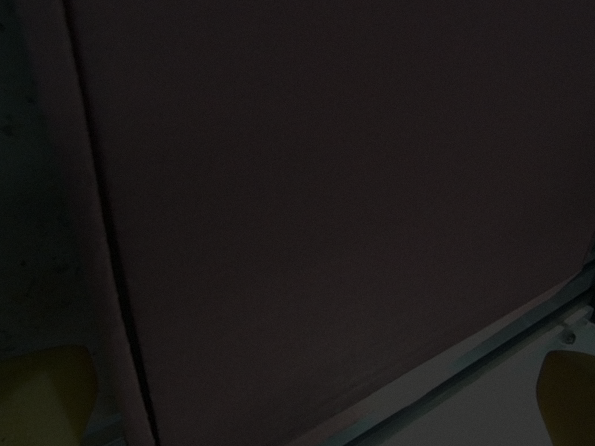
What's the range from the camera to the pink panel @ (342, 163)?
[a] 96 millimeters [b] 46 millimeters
a

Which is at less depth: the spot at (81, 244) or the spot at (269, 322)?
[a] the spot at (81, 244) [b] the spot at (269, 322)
a

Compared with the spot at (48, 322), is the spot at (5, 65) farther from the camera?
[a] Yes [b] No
b

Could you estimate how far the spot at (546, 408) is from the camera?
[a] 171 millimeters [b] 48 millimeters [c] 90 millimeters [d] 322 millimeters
c

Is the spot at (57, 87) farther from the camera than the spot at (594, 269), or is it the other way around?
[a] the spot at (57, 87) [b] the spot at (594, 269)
b

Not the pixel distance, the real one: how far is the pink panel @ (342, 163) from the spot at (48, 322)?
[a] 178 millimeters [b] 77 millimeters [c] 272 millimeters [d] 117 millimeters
b

